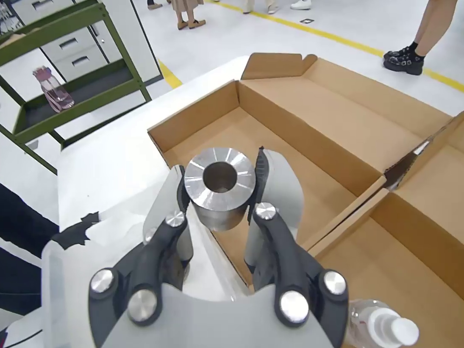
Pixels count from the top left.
How wide should I open the fingers to get around the white cap at x=389, y=330? Reply in plain English.
Somewhere near 0.029 m.
Guess how far the white cap at x=389, y=330 is from the lens. Reply in plain English.
That's 0.115 m.
